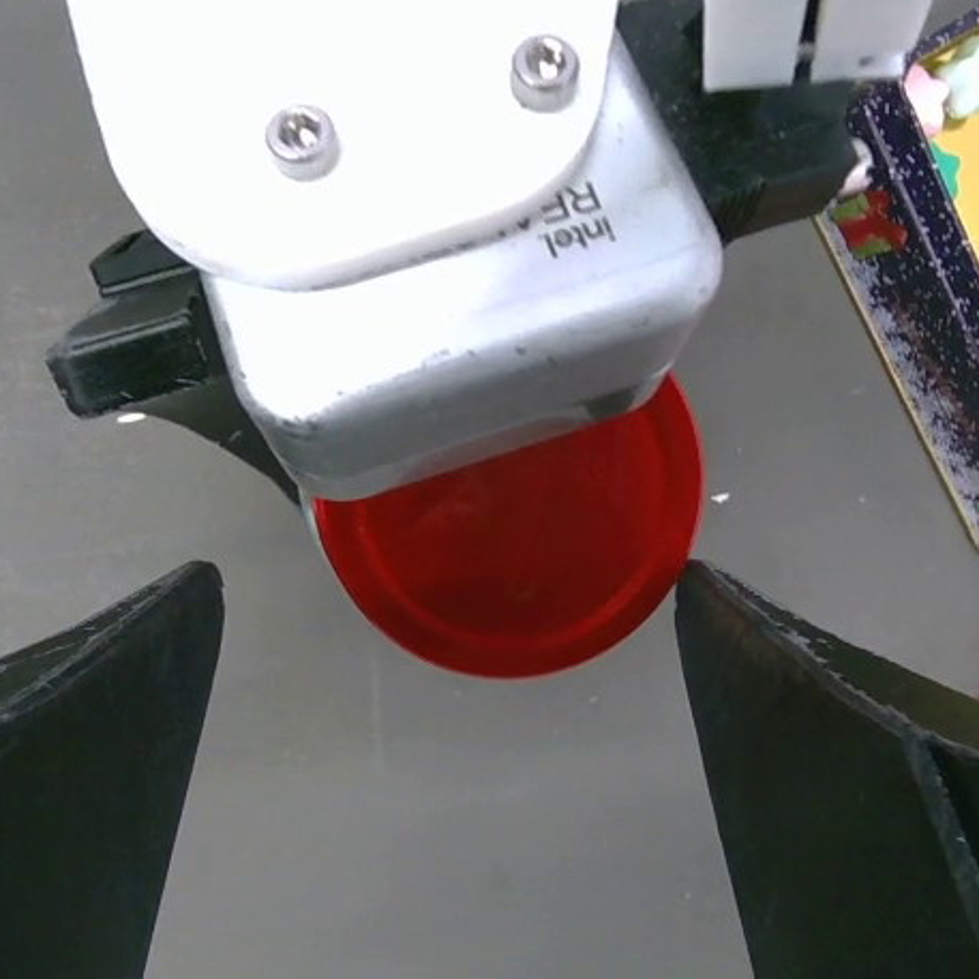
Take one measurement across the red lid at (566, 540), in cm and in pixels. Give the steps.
Actual size ≈ 5.8 cm
Endpoints: (364, 612), (701, 493)
Size in pixels = √((701 − 364)² + (612 − 493)²) = 357 px
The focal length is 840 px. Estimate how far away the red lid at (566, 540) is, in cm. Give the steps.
Distance = focal length × actual size ÷ size in pixels = 840 × 5.8 ÷ 357 = 13.6 cm
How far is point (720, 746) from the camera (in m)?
0.124
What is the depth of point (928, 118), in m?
0.254
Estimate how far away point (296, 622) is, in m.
0.258
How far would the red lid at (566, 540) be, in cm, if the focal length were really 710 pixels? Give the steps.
Distance = focal length × actual size ÷ size in pixels = 710 × 5.8 ÷ 357 = 11.5 cm
